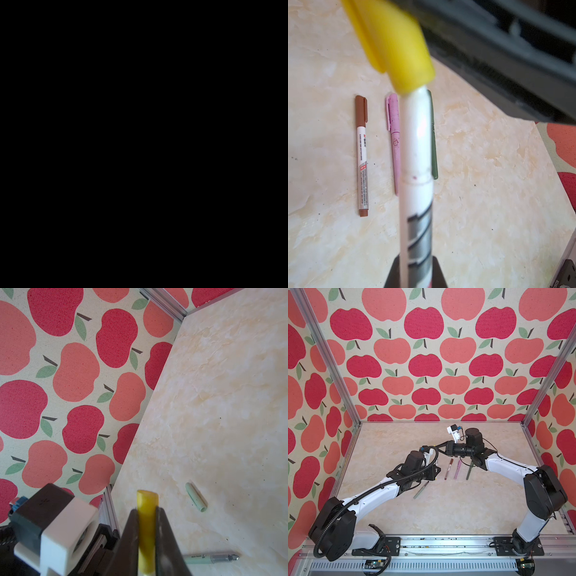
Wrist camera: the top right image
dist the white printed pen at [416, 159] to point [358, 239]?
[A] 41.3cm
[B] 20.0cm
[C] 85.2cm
B
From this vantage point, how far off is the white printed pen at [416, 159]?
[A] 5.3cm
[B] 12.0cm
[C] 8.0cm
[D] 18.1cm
A
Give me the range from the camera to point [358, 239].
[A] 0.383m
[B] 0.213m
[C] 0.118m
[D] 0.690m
B
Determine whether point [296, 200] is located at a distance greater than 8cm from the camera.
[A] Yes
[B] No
A
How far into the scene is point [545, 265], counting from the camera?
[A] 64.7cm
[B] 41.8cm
B
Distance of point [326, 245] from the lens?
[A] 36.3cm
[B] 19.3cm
B
